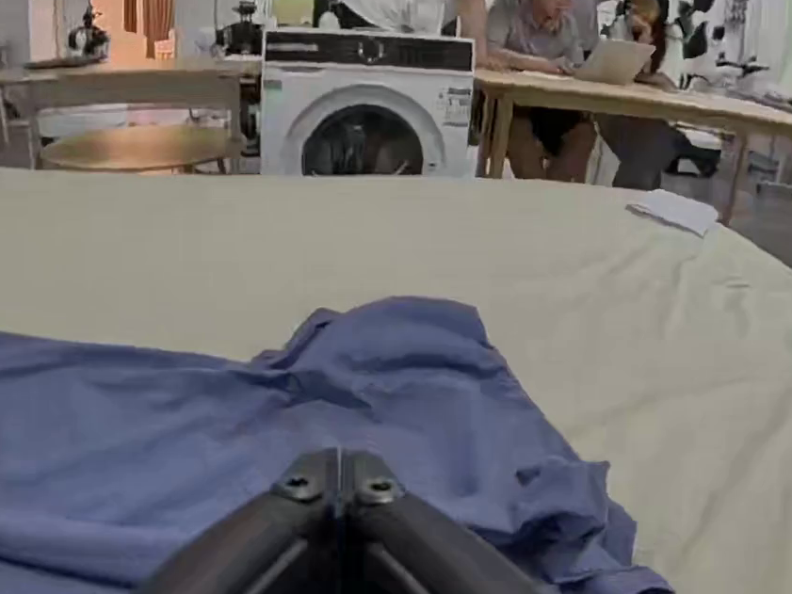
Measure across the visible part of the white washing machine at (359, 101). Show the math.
Real size ≈ 57.9 cm
Edge pixels: (261, 101), (471, 102)
Apparent size = √((471 − 261)² + (102 − 101)²) = 210 px
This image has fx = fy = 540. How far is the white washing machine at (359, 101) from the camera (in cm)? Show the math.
Distance = focal length × real size / apparent size = 540 × 57.9 / 210 = 148.9 cm
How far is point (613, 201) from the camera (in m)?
0.936
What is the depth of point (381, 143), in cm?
151.5
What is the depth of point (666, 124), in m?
2.053
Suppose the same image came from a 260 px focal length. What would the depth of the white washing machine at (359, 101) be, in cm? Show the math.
Distance = focal length × real size / apparent size = 260 × 57.9 / 210 = 71.7 cm
